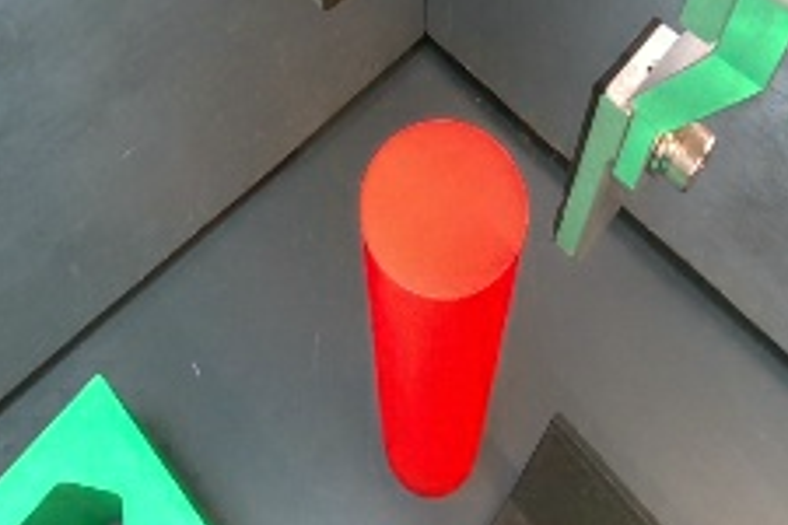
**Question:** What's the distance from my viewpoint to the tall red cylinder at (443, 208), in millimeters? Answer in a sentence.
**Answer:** The range from the camera to the tall red cylinder at (443, 208) is 162 millimeters.

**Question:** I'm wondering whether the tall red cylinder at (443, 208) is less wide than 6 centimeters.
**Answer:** Yes

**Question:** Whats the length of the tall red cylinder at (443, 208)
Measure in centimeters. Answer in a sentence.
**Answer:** Tip to tip, the tall red cylinder at (443, 208) measures about 14.4 centimeters.

